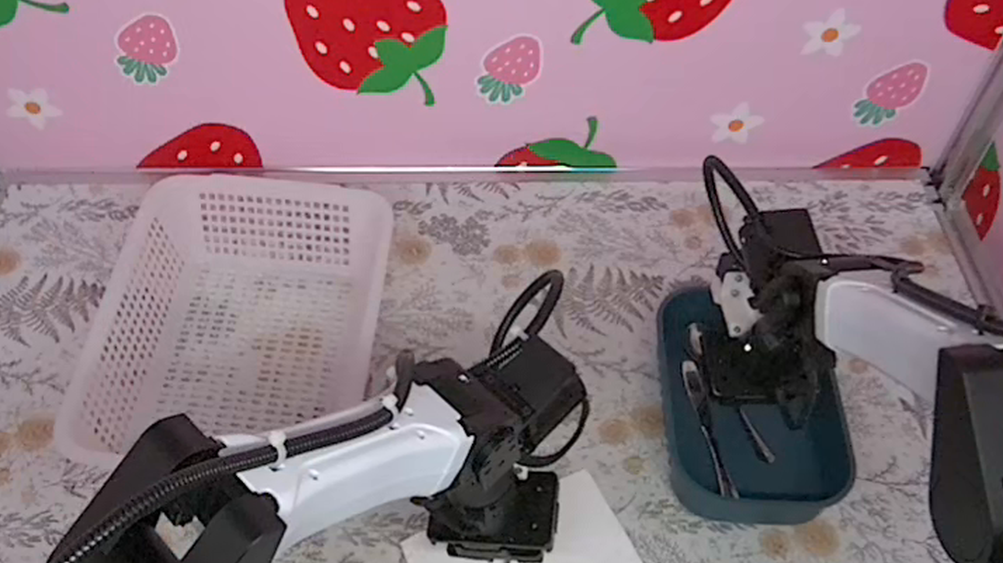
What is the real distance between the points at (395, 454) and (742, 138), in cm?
80.7
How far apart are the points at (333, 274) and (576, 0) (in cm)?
39.6
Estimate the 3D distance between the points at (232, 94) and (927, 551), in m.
0.86
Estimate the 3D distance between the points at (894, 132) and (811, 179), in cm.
11.2
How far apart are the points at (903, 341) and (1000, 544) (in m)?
0.15
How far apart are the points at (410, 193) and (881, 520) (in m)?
0.61
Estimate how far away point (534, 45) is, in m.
1.15
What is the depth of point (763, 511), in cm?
96.9
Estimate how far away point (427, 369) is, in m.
0.69
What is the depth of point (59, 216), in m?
1.21
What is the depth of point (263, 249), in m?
1.13
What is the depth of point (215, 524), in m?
0.50
